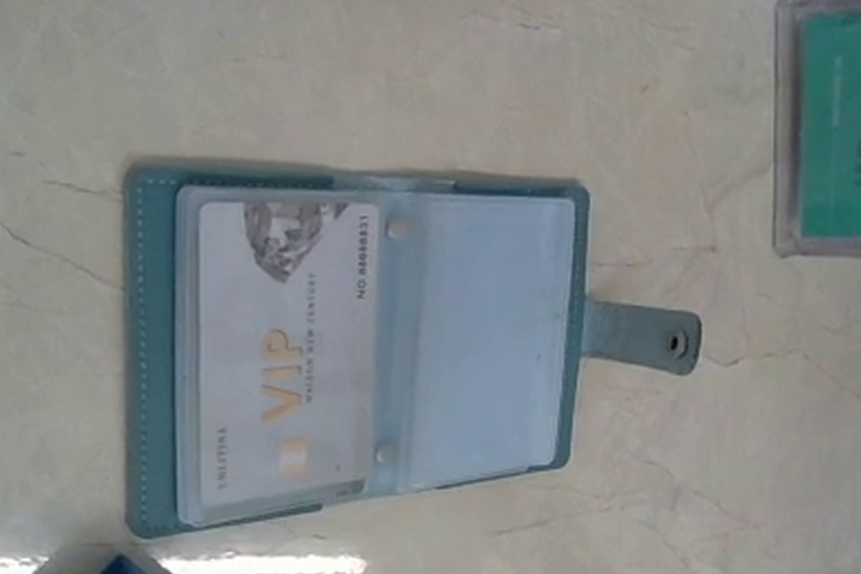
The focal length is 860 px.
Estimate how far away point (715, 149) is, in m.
0.341
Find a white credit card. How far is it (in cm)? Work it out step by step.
Position in the image: (287, 269)
Endpoints: (288, 199), (288, 492)
Apparent size = 492 - 199 = 293 px
Real size: about 8.6 cm
Distance from the camera = focal length * real size / apparent size = 860 * 8.6 / 293 = 25.2 cm
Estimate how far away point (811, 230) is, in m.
0.365
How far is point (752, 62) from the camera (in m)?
0.342
